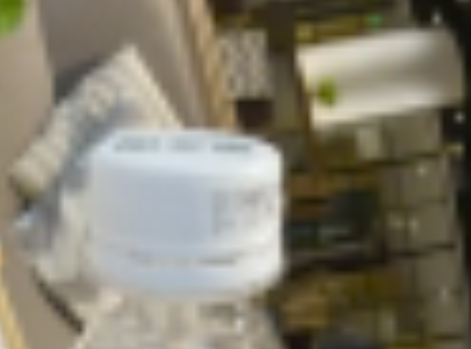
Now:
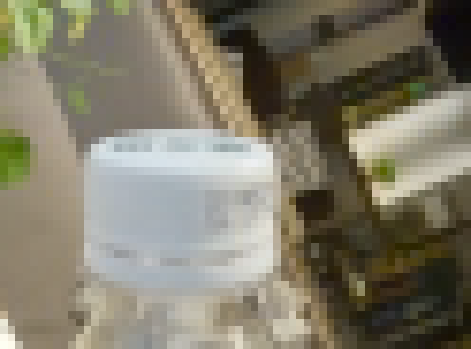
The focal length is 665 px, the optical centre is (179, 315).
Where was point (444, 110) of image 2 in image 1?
[398, 47]
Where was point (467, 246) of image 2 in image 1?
[392, 182]
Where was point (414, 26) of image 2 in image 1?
out of view
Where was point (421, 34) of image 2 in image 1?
out of view
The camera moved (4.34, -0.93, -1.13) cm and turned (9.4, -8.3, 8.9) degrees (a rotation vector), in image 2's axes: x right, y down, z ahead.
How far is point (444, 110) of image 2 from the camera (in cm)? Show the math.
In image 1: (398, 47)
Lens distortion: too large to triangulate
Estimated depth ≈ 467.6 cm
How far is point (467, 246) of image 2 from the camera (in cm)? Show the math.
In image 1: (392, 182)
Lens distortion: too large to triangulate
Estimated depth ≈ 562.7 cm
